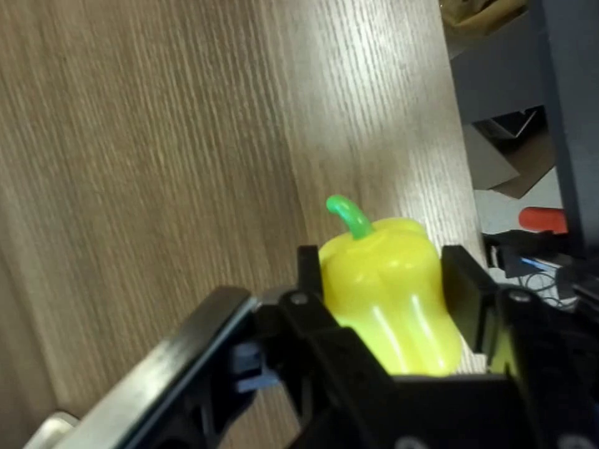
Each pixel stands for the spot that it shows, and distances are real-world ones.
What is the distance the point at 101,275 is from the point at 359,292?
7.35 inches

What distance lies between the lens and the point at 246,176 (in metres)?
0.273

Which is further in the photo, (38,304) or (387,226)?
(38,304)

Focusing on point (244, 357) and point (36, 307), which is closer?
point (244, 357)

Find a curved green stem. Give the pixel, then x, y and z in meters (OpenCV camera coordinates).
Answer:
(352, 216), at (0.020, -0.003, 0.170)

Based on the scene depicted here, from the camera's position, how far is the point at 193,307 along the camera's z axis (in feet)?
0.923

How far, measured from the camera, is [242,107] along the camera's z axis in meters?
0.270

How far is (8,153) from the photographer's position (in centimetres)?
26.9

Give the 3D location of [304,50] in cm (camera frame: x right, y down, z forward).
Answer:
(0.3, -10.2, 26.7)

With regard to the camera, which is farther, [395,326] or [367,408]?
[395,326]

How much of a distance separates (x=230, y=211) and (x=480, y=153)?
826mm

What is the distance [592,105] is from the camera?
10.60 inches

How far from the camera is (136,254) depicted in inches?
10.89

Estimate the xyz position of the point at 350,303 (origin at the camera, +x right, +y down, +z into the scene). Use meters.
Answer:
(0.017, 0.027, 0.154)

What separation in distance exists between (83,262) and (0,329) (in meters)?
0.065

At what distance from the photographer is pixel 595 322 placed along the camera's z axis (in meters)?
0.113

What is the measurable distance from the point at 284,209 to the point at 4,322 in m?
0.181

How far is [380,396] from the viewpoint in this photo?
0.079 m
